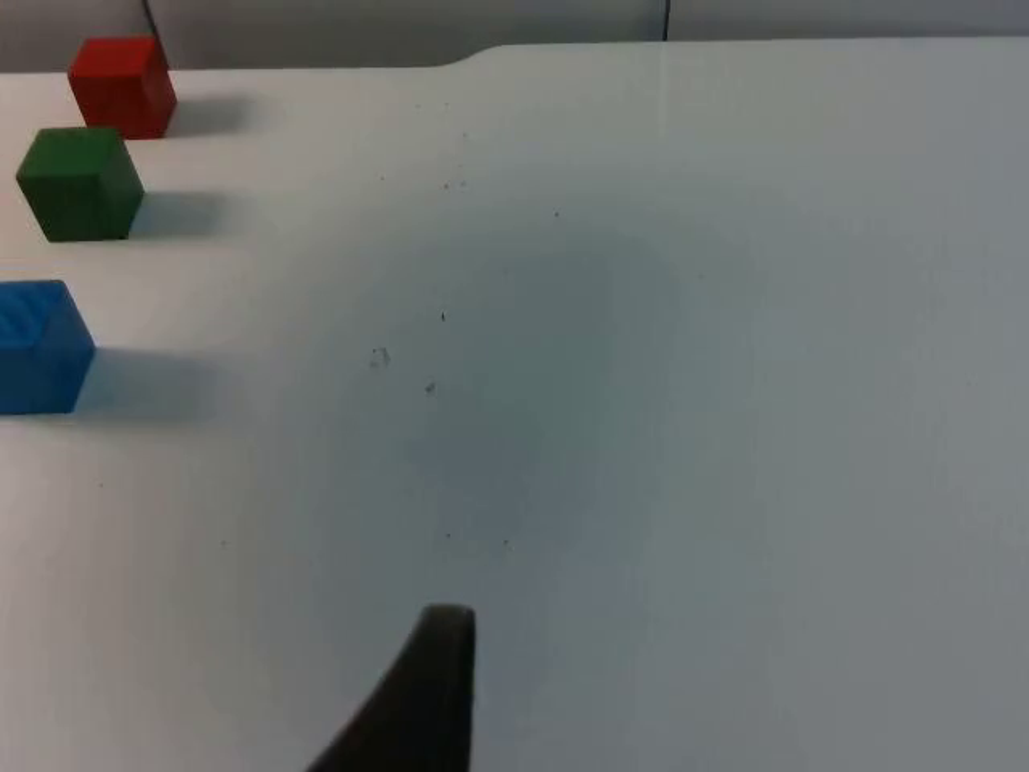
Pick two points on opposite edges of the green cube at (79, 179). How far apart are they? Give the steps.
Physical size ≈ 6.8 cm
Endpoints: (79, 127), (79, 240)
Size in pixels = 240 - 127 = 113 px
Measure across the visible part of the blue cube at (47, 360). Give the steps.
Physical size ≈ 6.7 cm
Endpoints: (47, 282), (47, 412)
Size in pixels = 412 - 282 = 130 px
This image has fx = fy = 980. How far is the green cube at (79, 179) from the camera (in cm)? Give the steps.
Depth = focal length × physical size / size in pixels = 980 × 6.8 / 113 = 59.0 cm
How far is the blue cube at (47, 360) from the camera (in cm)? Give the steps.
Depth = focal length × physical size / size in pixels = 980 × 6.7 / 130 = 50.5 cm
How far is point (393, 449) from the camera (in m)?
0.498
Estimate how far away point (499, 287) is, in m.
0.576
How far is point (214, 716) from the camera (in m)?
0.408
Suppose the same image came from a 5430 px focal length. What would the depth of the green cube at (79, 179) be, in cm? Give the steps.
Depth = focal length × physical size / size in pixels = 5430 × 6.8 / 113 = 326.8 cm
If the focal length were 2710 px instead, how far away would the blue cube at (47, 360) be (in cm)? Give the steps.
Depth = focal length × physical size / size in pixels = 2710 × 6.7 / 130 = 139.7 cm
